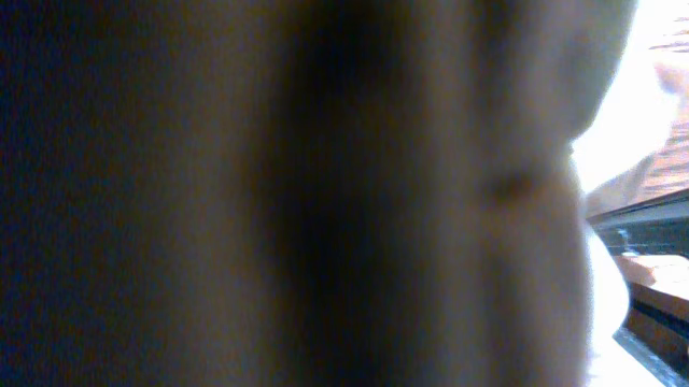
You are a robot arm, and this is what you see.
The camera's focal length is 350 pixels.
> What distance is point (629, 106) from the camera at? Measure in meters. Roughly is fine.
0.12 meters
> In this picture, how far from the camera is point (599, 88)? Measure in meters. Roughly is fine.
0.12 meters
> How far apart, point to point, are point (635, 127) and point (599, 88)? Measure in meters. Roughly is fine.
0.02 meters
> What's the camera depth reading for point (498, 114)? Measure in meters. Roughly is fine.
0.12 meters
